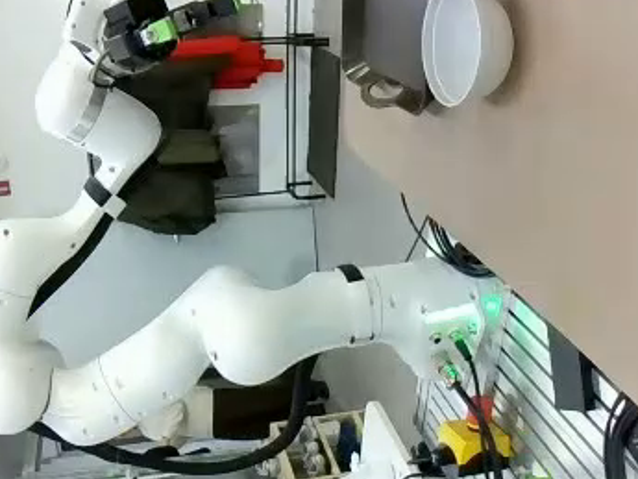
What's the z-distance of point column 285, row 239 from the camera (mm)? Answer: about 5099 mm
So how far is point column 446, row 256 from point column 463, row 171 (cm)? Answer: about 29 cm
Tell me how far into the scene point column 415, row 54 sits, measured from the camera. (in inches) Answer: about 28 in
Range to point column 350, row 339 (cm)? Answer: about 93 cm
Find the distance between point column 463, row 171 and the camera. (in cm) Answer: about 66 cm
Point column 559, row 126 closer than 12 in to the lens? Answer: no
